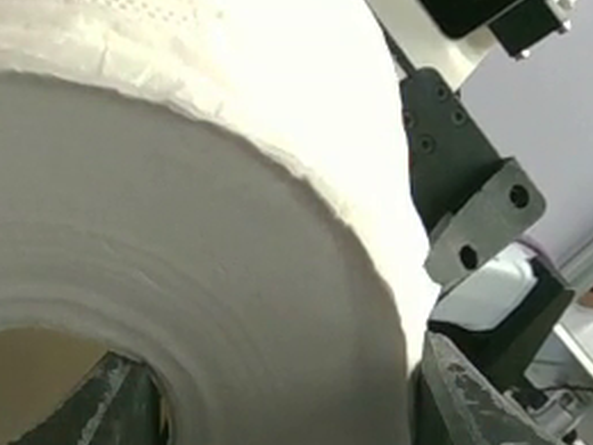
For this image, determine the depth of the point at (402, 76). 33.2 centimetres
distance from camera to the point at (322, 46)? 14.7 centimetres
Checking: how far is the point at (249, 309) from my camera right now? 12.7 centimetres
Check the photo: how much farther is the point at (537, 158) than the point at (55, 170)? 78.1 centimetres
